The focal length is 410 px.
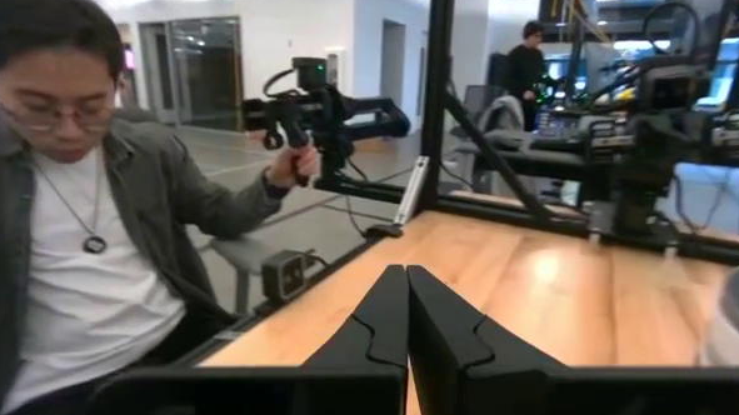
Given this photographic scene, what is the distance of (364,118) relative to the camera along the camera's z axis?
103.3cm

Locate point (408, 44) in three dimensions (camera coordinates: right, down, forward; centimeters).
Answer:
(55.0, -230.5, 574.9)

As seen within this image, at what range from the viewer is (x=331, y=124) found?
92.7 centimetres

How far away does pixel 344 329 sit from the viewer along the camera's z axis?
0.230 feet

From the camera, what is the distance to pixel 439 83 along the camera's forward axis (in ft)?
2.424

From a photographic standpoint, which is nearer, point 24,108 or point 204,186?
point 24,108

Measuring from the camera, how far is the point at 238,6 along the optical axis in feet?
16.998

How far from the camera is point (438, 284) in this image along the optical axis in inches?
3.63

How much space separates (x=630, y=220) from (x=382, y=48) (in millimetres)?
5454

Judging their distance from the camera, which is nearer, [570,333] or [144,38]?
[570,333]

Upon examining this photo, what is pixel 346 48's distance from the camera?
5.384 meters

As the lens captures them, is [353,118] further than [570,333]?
Yes

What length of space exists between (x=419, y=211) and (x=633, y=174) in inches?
14.61

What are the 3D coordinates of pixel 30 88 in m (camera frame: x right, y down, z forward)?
(-0.418, -0.147, 0.502)

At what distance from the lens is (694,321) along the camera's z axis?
0.459 m

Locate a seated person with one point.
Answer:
(74, 235)

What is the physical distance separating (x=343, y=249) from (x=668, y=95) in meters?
0.479

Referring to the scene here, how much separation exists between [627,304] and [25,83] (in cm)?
78.7
